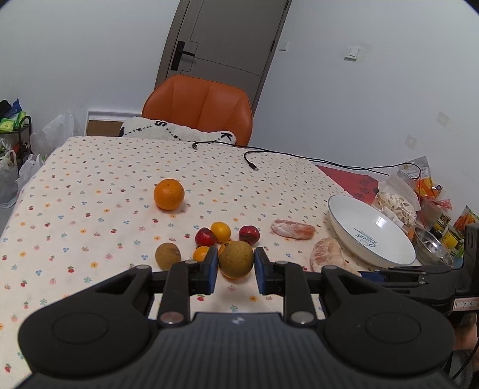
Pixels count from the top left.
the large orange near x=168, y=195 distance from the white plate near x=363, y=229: 0.377 m
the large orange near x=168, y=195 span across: 0.041 m
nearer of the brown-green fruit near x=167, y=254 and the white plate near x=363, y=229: The brown-green fruit
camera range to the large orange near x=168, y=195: 0.275 m
